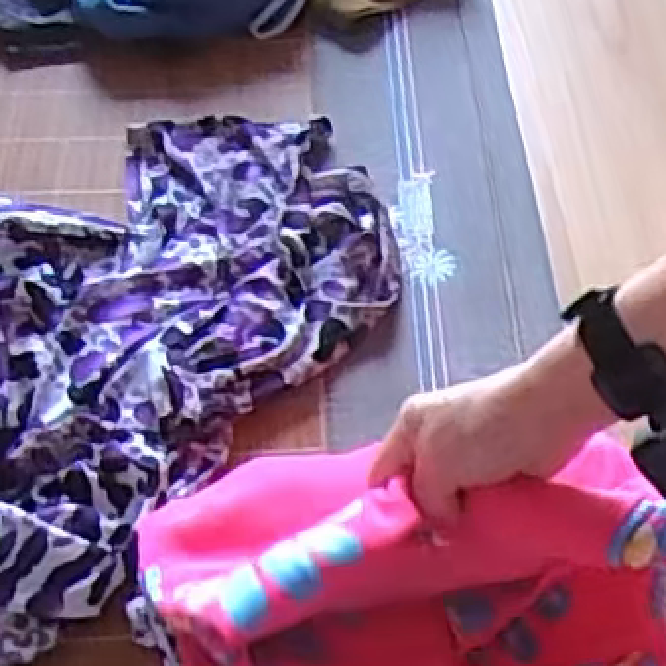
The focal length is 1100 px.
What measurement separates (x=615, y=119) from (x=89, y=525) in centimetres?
138.3

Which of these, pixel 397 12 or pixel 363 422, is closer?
pixel 363 422

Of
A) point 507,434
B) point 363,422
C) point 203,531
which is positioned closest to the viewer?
point 507,434

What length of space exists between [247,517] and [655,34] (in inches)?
56.95

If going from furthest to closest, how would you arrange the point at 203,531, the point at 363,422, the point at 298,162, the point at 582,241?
the point at 582,241 > the point at 298,162 > the point at 363,422 > the point at 203,531

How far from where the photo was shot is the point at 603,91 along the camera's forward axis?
70.44 inches

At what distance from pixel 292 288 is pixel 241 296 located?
0.125 feet

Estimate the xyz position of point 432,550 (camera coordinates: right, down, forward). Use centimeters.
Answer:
(5.0, 11.0, 56.1)

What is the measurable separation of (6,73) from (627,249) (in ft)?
3.978

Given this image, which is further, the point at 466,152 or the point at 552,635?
the point at 466,152

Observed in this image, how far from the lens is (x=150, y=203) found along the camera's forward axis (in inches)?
34.20

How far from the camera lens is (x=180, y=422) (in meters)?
0.724

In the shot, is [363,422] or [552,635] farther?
[363,422]

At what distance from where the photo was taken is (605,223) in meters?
1.870

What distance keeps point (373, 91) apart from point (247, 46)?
5.32 inches

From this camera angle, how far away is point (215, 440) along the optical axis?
2.409ft

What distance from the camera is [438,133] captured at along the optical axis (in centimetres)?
90.4

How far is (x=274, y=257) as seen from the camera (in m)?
0.823

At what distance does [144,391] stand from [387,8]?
18.20 inches

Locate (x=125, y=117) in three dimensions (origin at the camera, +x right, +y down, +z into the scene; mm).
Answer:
(-177, -184, 931)

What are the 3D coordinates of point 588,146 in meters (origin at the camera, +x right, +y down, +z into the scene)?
(0.427, -0.311, 1.817)

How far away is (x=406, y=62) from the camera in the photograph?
3.168 feet

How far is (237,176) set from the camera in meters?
0.879
